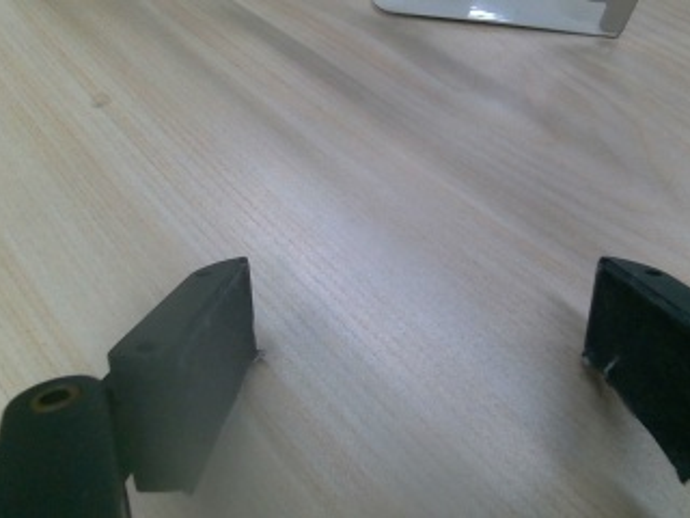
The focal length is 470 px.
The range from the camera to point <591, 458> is 91 millimeters.
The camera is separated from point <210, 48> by 161 millimeters.
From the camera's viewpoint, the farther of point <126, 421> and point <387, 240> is point <387, 240>.
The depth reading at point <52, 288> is 119 millimeters.
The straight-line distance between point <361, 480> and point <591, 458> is 47 millimeters.
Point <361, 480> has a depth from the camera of 93 millimeters.
